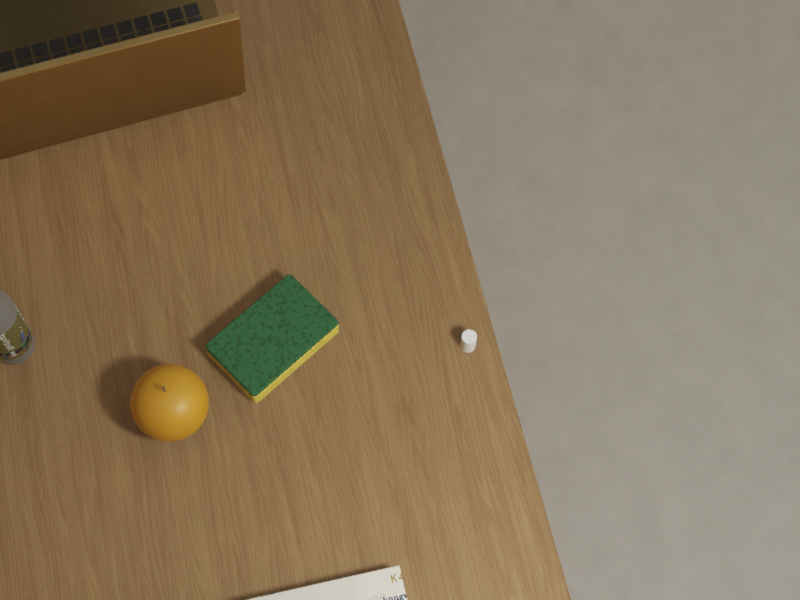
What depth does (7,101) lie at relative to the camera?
1326 mm

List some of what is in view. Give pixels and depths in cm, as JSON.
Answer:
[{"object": "laptop", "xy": [111, 70], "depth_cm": 133.2}, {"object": "sponge", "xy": [272, 338], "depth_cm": 135.8}]

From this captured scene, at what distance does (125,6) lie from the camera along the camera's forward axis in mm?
1530

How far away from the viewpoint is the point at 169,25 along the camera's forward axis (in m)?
1.52

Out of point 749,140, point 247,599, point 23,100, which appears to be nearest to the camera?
point 247,599

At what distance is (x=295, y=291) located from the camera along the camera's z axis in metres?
1.38

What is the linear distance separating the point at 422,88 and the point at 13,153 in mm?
444

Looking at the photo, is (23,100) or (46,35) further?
(46,35)

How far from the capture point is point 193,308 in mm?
1398

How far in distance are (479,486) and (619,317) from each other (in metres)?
0.89

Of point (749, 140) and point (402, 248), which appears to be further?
point (749, 140)

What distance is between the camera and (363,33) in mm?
1535

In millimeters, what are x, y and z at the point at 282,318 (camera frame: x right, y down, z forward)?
(-117, 18, 1367)

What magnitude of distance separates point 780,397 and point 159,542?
1.15 meters

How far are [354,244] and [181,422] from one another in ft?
0.89

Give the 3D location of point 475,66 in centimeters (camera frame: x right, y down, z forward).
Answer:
(12.9, -39.9, 234.4)

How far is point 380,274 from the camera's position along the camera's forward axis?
1.42 meters

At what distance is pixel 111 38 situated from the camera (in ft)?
4.96
